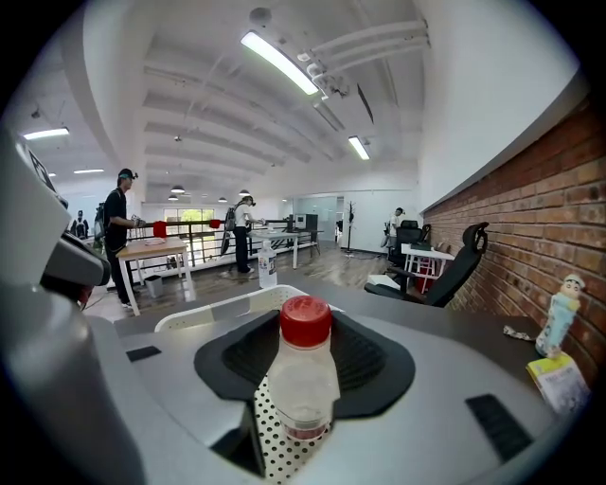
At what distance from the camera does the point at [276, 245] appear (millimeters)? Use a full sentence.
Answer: The point at [276, 245] sits 4868 millimeters from the camera.
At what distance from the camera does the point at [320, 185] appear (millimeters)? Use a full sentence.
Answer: The point at [320, 185] sits 5402 millimeters from the camera.
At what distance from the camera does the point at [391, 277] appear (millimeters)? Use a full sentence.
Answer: The point at [391, 277] sits 2497 millimeters from the camera.
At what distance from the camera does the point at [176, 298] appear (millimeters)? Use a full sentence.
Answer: The point at [176, 298] sits 1468 millimeters from the camera.
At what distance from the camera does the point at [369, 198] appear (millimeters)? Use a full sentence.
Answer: The point at [369, 198] sits 4407 millimeters from the camera.
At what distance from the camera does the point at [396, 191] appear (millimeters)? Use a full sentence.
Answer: The point at [396, 191] sits 3874 millimeters from the camera.
